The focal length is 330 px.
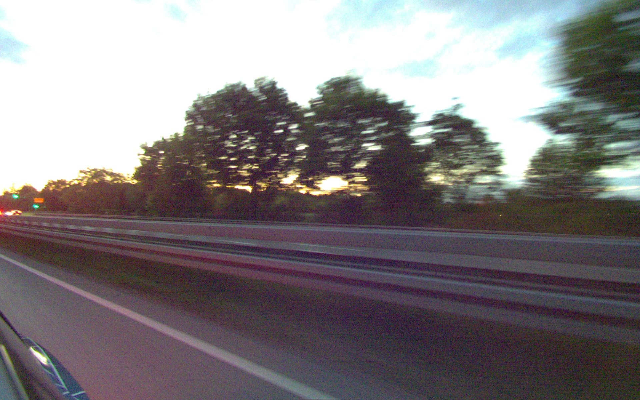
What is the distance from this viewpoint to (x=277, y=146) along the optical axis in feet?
93.2

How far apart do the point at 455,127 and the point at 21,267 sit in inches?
749

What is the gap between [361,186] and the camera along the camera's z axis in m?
26.9

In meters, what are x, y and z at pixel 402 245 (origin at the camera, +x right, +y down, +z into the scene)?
(4.03, 2.11, 15.42)

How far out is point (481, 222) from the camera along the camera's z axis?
1813cm

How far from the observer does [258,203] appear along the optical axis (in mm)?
29646

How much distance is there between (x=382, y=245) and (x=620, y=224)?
9.58 metres

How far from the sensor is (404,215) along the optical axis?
2094cm

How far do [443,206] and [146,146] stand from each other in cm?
4226

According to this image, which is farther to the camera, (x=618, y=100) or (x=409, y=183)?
(x=409, y=183)

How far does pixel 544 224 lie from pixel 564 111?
17.0 ft

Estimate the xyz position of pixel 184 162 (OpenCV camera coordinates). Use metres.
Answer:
(-15.18, -4.12, 38.61)

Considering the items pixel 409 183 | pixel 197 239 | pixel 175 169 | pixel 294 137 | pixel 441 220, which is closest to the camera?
pixel 197 239

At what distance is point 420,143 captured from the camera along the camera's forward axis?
22.5 meters

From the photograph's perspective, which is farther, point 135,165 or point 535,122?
point 135,165

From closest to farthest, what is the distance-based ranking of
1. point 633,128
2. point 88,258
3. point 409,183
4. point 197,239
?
point 197,239, point 88,258, point 633,128, point 409,183

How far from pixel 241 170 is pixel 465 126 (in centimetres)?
1997

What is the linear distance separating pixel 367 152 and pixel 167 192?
32519mm

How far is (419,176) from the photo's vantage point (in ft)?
71.1

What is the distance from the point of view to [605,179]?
25.1 m

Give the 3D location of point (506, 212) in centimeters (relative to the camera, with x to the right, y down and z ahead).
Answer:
(1025, 72, 1785)

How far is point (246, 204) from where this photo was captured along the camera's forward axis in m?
31.6
